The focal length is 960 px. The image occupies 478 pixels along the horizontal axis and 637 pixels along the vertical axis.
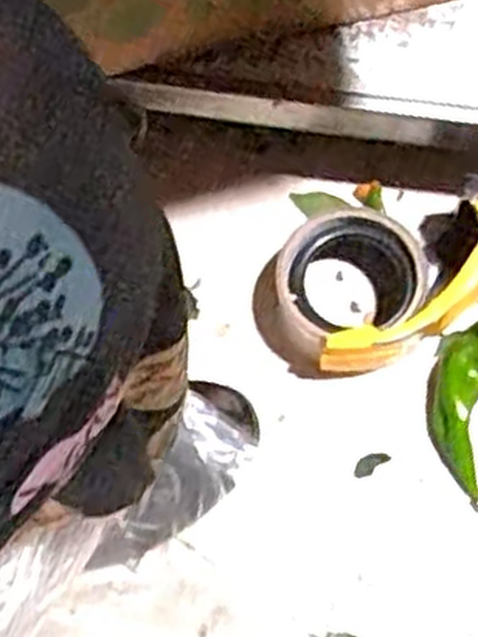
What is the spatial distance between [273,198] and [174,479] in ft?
0.659

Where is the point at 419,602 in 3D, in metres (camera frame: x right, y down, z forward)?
(0.101, 0.157, 0.549)

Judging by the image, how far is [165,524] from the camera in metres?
0.517

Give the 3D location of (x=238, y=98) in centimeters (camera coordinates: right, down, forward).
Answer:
(0.0, -12.6, 54.4)

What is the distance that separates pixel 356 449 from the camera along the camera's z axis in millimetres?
573

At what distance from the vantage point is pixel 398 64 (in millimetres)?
546

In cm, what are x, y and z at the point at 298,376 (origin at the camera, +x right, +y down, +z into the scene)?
(3.7, 3.5, 59.0)

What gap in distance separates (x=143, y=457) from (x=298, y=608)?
232 mm

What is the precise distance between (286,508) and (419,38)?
0.941 feet

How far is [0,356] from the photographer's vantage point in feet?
0.554

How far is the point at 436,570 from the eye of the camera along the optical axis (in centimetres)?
55.3

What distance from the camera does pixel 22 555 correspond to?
42.3 centimetres

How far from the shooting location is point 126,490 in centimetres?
38.1

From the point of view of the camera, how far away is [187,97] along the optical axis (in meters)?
0.553

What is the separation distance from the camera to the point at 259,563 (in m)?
0.562

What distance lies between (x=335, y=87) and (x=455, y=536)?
0.265 metres
